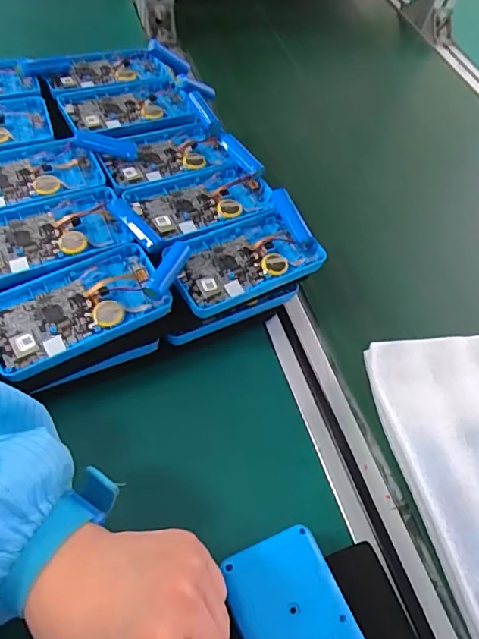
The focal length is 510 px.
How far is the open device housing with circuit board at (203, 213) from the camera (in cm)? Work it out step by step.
Endpoints: (126, 226), (261, 177)
Real size ≈ 12.0 cm
Size in pixels = √((261 − 126)² + (226 − 177)²) = 144 px
Depth = focal length × real size / size in pixels = 510 × 12.0 / 144 = 42.5 cm
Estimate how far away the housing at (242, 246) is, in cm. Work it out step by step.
Endpoints: (184, 299), (306, 224)
Real size ≈ 11.3 cm
Size in pixels = √((306 − 184)² + (299 − 224)²) = 143 px
Depth = focal length × real size / size in pixels = 510 × 11.3 / 143 = 40.3 cm
